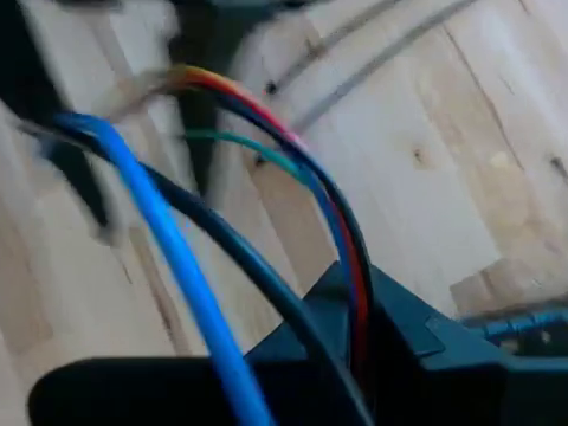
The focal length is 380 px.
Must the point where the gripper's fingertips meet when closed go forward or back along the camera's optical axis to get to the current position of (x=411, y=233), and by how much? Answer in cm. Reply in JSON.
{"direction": "forward", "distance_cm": 14.0}

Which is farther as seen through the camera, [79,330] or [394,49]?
[394,49]

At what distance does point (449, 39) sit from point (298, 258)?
0.19m

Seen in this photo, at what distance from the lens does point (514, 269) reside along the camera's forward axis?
242 millimetres

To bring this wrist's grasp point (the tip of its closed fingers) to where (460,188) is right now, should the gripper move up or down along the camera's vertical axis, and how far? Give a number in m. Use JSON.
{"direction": "up", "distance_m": 0.035}

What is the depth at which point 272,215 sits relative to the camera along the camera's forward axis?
0.827 feet

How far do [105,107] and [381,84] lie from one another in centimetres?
18.9

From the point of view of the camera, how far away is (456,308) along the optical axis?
239 mm

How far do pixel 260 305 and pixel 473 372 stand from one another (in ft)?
0.69

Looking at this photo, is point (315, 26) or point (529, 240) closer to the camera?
point (529, 240)

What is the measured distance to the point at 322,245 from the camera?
0.25 m

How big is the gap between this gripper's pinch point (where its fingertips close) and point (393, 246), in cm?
14.8

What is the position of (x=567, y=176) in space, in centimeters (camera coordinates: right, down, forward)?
(20.0, -2.6, 25.0)

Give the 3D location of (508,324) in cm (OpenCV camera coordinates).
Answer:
(14.5, 7.2, 23.3)

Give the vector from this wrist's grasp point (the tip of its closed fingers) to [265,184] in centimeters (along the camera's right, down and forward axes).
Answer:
(-3.2, -3.8, 14.8)

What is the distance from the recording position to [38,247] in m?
0.25

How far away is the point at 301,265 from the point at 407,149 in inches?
4.23

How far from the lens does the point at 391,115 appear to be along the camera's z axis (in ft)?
0.86

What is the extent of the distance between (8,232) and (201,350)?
0.14 meters

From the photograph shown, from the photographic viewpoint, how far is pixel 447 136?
258 mm

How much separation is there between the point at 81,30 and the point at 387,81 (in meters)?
0.22

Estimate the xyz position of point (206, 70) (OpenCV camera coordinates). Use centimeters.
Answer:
(-2.6, -4.8, 13.0)

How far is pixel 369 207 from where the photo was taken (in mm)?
251

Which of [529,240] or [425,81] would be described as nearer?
[529,240]

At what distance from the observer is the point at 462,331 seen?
0.06 meters
